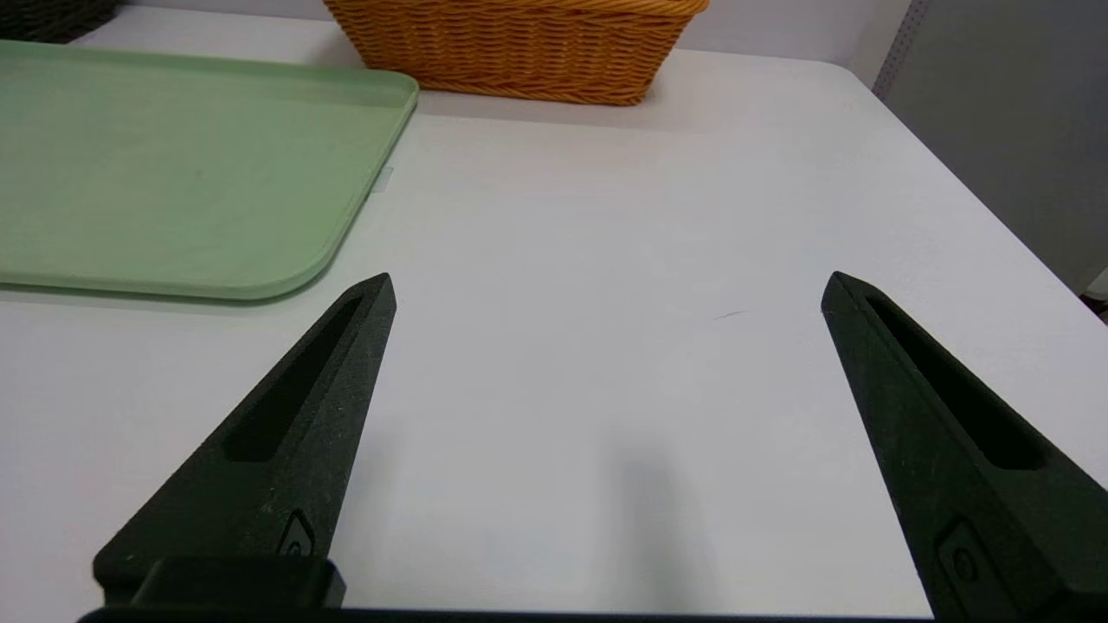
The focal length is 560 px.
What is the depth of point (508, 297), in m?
0.273
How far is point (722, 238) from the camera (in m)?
0.324
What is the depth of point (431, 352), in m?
0.244
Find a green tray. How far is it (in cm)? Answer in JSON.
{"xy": [190, 165], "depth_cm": 33.6}
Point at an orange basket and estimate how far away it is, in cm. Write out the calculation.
Location: (567, 50)
Edges: (358, 52), (668, 52)
Size in the image = 668 − 358 = 310 px
True size ≈ 23.7 cm
Depth = focal length × true size ÷ size in the image = 560 × 23.7 ÷ 310 = 42.8 cm
